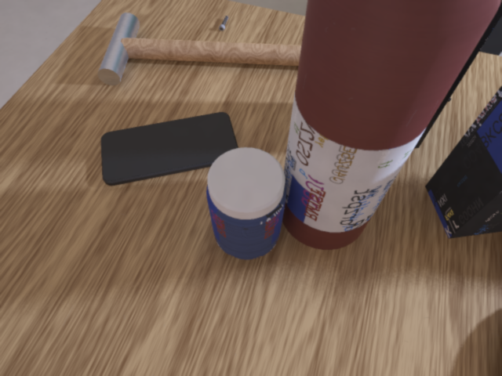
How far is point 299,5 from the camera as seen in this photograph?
1949mm

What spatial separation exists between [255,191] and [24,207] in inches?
9.96

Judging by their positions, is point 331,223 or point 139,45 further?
point 139,45

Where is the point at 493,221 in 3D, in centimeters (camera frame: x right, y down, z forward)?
(21.8, 3.0, 33.6)

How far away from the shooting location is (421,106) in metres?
0.195

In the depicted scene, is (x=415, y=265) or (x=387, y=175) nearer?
(x=387, y=175)

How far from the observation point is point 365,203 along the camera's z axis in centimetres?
28.1

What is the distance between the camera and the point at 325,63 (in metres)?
0.189

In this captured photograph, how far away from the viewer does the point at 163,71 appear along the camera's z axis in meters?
0.481

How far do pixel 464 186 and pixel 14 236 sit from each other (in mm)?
419

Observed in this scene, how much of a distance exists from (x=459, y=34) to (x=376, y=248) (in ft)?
0.768

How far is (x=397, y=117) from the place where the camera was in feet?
0.647

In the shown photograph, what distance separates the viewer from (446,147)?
41.8 cm

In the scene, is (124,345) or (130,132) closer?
(124,345)

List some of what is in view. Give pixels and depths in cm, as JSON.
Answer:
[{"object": "phone", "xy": [165, 148], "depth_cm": 40.6}]

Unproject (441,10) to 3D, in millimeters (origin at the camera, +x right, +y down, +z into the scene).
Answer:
(77, -72, 150)

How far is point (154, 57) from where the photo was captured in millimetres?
480

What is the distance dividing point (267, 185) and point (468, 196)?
0.181 meters
